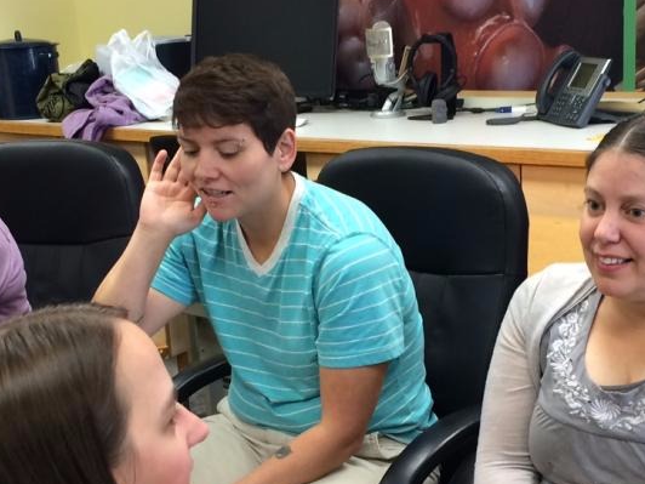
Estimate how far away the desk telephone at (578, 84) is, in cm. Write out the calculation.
Opposite edges: (585, 56), (558, 125)
Physical span across the view ~ 23.4 cm
Span in pixels = sqrt((585 - 558)**2 + (125 - 56)**2) = 74 px
Focal length ~ 1100 px
Depth = focal length * physical span / span in pixels = 1100 * 23.4 / 74 = 347.8 cm
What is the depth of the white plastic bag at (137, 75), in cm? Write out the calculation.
Opposite edges: (113, 33), (166, 118)
Physical span across the view ~ 36.4 cm
Span in pixels = sqrt((166 - 113)**2 + (118 - 33)**2) = 100 px
Depth = focal length * physical span / span in pixels = 1100 * 36.4 / 100 = 400.4 cm
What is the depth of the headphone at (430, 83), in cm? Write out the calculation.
Opposite edges: (429, 33), (439, 122)
Physical span across the view ~ 31.0 cm
Span in pixels = sqrt((439 - 429)**2 + (122 - 33)**2) = 90 px
Depth = focal length * physical span / span in pixels = 1100 * 31.0 / 90 = 378.9 cm
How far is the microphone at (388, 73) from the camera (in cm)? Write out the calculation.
Opposite edges: (380, 20), (400, 110)
Physical span across the view ~ 32.4 cm
Span in pixels = sqrt((400 - 380)**2 + (110 - 20)**2) = 92 px
Depth = focal length * physical span / span in pixels = 1100 * 32.4 / 92 = 387.4 cm
